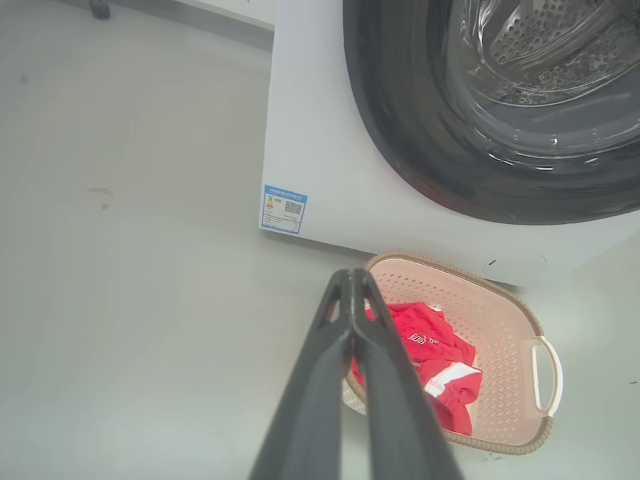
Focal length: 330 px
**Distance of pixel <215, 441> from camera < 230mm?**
no

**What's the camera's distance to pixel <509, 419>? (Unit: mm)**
approximately 426mm

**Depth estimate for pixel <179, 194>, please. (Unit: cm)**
approximately 67.0cm

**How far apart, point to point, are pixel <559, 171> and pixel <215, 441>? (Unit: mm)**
approximately 571mm

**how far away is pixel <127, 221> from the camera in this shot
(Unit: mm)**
approximately 615mm

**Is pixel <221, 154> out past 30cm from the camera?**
yes

